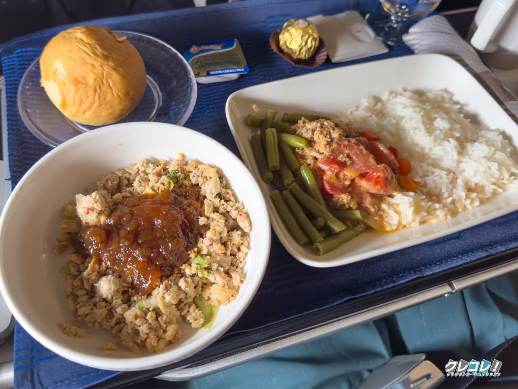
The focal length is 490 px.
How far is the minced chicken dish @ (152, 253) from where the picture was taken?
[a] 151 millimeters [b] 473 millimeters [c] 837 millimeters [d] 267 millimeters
[d] 267 millimeters
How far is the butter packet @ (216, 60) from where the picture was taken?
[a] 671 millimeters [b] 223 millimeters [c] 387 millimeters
[c] 387 millimeters
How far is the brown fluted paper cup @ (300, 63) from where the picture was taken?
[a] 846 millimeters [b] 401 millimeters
[b] 401 millimeters
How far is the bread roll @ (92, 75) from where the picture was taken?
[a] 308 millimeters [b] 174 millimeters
[a] 308 millimeters
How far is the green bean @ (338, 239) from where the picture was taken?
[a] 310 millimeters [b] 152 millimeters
[a] 310 millimeters
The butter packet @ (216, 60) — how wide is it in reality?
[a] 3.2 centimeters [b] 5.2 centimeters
[a] 3.2 centimeters
